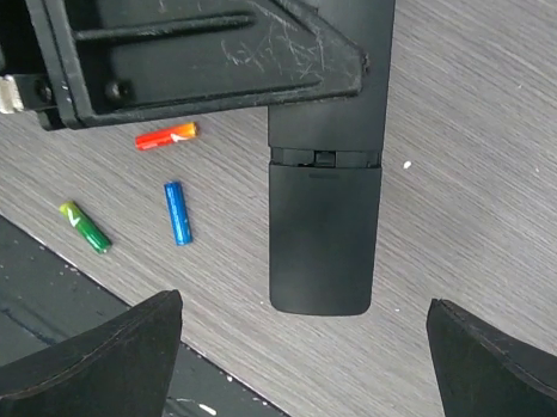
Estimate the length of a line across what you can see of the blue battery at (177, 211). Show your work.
True span ≈ 4.2 cm
Endpoints: (171, 182), (184, 244)
Span in pixels = √((184 − 171)² + (244 − 182)²) = 63 px
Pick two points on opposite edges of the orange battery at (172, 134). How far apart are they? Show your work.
True span ≈ 4.5 cm
Endpoints: (135, 145), (198, 128)
Span in pixels = √((198 − 135)² + (145 − 128)²) = 65 px
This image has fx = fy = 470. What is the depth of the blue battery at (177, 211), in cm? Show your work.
Distance from the camera = focal length × true span / span in pixels = 470 × 4.2 / 63 = 31.3 cm
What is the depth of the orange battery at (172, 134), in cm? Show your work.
Distance from the camera = focal length × true span / span in pixels = 470 × 4.5 / 65 = 32.5 cm
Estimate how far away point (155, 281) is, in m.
0.33
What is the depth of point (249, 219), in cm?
31.8
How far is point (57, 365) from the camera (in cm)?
8.6
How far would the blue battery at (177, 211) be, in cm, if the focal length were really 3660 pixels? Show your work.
Distance from the camera = focal length × true span / span in pixels = 3660 × 4.2 / 63 = 244.0 cm
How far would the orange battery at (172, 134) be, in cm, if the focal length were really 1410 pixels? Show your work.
Distance from the camera = focal length × true span / span in pixels = 1410 × 4.5 / 65 = 97.6 cm
